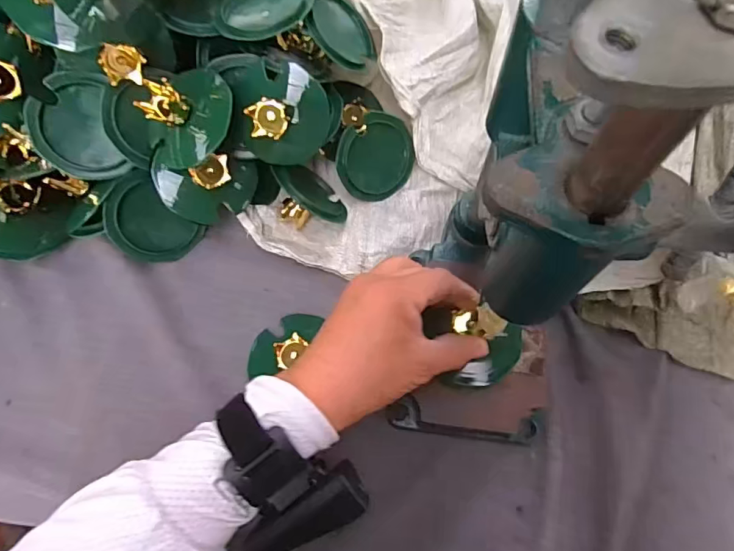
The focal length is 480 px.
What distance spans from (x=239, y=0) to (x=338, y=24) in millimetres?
77

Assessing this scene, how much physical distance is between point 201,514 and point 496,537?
0.211m

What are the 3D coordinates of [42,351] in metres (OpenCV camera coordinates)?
(-0.250, 0.059, 0.390)

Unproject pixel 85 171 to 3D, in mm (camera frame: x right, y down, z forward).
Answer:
(-211, -78, 375)

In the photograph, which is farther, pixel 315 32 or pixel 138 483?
pixel 315 32

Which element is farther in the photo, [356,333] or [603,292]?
[603,292]

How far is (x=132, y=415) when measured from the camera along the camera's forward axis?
0.370 meters

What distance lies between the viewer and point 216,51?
378 mm

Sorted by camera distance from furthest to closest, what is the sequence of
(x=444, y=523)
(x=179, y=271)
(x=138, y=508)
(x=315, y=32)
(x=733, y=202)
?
(x=179, y=271)
(x=315, y=32)
(x=444, y=523)
(x=138, y=508)
(x=733, y=202)

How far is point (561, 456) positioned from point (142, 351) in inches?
13.16

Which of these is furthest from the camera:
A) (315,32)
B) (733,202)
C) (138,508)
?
(315,32)

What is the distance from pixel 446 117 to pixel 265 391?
307 millimetres

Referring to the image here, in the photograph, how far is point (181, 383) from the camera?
1.259 ft

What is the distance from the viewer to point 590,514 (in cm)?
34.1

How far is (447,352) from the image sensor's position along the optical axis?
0.300m

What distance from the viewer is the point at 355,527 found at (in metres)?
0.338

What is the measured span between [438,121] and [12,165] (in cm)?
35.8

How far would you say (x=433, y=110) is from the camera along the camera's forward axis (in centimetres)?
44.6

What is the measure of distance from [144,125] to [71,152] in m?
0.055

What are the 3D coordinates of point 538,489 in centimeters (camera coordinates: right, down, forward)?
(12.9, 16.0, 34.9)

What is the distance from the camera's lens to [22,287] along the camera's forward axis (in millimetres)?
416

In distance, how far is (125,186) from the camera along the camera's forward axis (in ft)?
1.250

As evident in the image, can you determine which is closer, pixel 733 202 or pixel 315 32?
pixel 733 202
